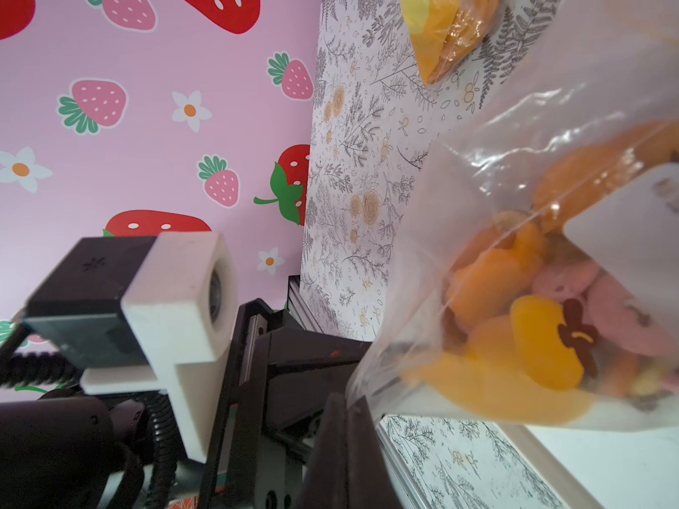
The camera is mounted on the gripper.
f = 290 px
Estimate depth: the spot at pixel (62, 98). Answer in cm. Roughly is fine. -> 44 centimetres.
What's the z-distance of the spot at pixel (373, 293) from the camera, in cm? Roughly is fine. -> 36 centimetres.
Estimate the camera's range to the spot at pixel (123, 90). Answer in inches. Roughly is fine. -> 18 inches.
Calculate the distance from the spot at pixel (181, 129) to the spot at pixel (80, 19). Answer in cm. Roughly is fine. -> 18 centimetres.
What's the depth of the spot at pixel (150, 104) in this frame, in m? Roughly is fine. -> 0.48 metres.
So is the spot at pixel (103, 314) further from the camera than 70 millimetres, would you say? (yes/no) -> Yes.
